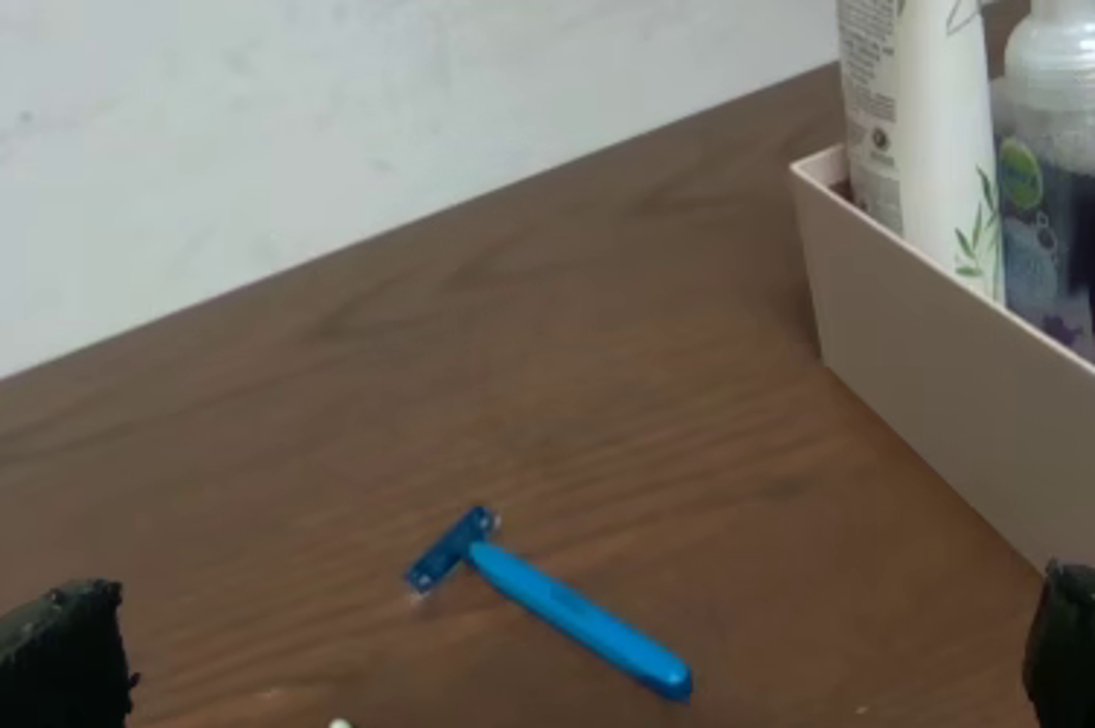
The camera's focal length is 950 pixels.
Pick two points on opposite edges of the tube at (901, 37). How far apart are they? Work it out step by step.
Real size: about 4.7 cm
Edges: (839, 42), (978, 31)
Size in the image = sqrt((978 - 839)^2 + (42 - 31)^2) = 139 px
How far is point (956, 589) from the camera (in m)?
0.282
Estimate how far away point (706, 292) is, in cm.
45.8
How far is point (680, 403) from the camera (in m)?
0.393
